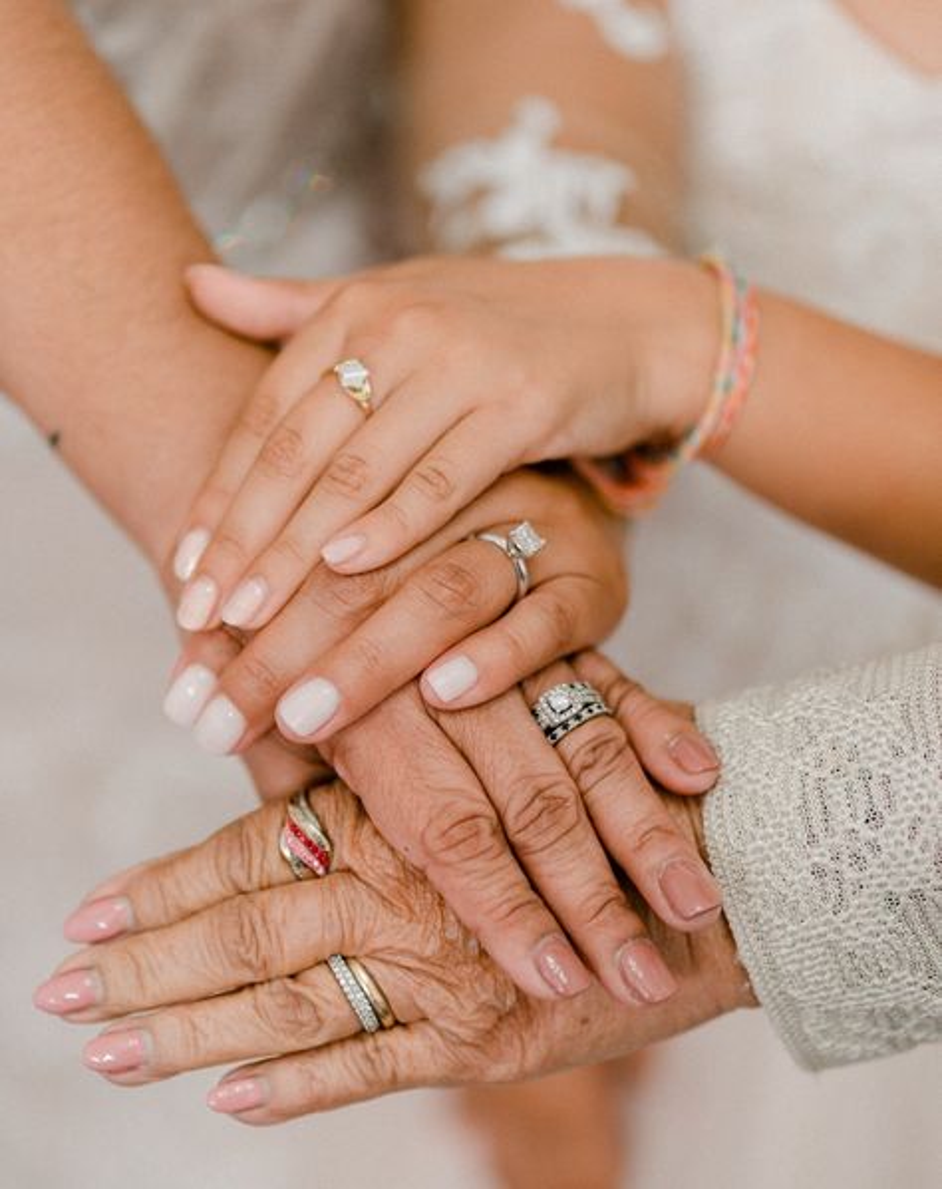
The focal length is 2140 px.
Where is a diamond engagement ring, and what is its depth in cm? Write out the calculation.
Pixel: (567, 708)
Opposite edges: (537, 722), (601, 694)
Size in pixels = √((601 − 537)² + (722 − 694)²) = 70 px
True size ≈ 1.7 cm
Distance from the camera = focal length × true size ÷ size in pixels = 2140 × 1.7 ÷ 70 = 52.0 cm
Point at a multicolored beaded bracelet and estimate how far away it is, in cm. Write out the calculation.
Pixel: (718, 414)
Opposite edges: (623, 511), (756, 295)
Size in pixels = √((756 − 623)² + (511 − 295)²) = 254 px
True size ≈ 6.9 cm
Distance from the camera = focal length × true size ÷ size in pixels = 2140 × 6.9 ÷ 254 = 58.1 cm
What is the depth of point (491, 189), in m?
0.66
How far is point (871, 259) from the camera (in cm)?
65.9
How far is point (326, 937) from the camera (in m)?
0.51
